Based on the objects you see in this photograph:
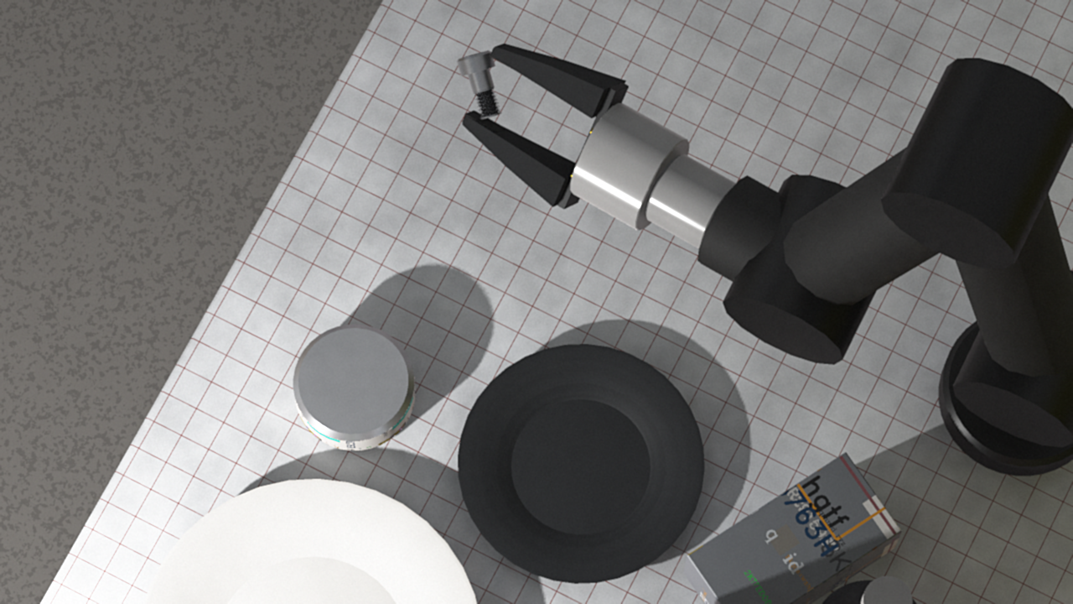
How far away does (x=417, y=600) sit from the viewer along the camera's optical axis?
246.6 centimetres

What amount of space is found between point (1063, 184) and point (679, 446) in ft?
1.13

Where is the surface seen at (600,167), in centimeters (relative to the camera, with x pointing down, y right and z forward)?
(-9.1, 4.3, 239.5)

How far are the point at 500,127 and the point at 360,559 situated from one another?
12.44 inches

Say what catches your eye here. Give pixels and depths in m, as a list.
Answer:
- bolt (480, 80): 2.443 m
- box (797, 542): 2.429 m

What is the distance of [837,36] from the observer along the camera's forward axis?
2.60 metres

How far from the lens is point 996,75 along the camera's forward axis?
2120 mm

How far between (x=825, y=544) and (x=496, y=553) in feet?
0.76

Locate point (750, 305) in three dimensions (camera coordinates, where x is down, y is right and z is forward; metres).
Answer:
(0.002, 0.142, 2.350)

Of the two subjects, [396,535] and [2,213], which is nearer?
[396,535]

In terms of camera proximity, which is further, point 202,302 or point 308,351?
point 202,302

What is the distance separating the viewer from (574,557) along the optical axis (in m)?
2.47

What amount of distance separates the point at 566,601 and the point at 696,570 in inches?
4.08

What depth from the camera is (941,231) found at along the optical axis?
2140mm

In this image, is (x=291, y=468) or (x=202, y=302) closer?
(x=291, y=468)

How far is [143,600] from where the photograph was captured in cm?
247.4

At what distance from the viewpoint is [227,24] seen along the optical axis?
10.981 feet

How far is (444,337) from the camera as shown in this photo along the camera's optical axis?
253.0cm
